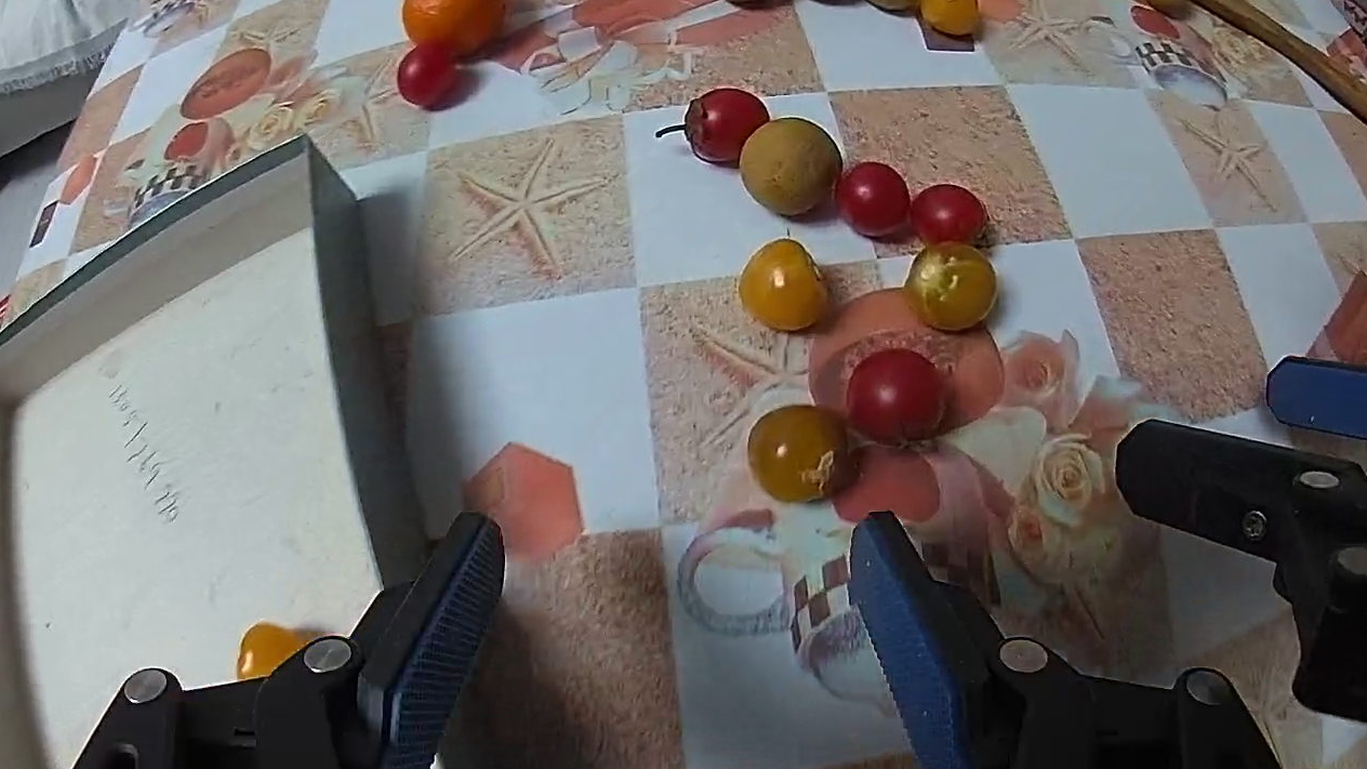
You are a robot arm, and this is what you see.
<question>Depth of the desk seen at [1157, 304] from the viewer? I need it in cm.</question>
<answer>16.4 cm</answer>
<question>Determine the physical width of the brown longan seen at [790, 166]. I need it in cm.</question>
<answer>2.6 cm</answer>
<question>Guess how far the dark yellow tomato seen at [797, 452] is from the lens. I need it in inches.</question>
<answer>5.5 in</answer>
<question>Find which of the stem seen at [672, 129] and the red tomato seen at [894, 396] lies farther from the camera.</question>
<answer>the stem</answer>
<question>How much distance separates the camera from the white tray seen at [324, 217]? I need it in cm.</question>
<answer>16.2 cm</answer>
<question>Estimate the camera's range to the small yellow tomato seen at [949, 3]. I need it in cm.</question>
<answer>19.6 cm</answer>
